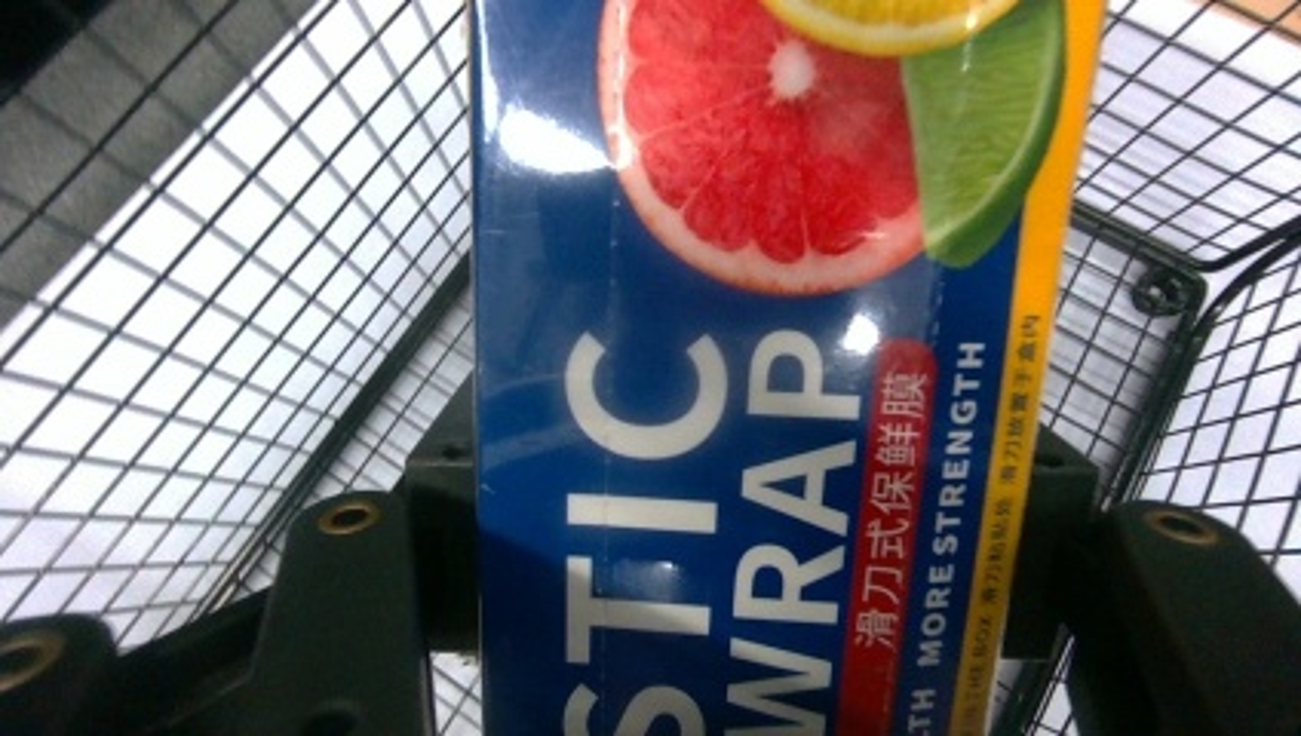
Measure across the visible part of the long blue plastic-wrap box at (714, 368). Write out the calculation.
Real size ≈ 4.7 cm
Opposite edges: (477, 368), (1044, 368)
Size in pixels = 1044 - 477 = 567 px
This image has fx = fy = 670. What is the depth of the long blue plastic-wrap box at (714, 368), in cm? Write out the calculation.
Depth = focal length · real size / size in pixels = 670 · 4.7 / 567 = 5.6 cm
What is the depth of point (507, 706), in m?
0.062
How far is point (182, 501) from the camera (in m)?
0.202
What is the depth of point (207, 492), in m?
0.201
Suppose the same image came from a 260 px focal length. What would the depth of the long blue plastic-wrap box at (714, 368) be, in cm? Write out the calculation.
Depth = focal length · real size / size in pixels = 260 · 4.7 / 567 = 2.2 cm
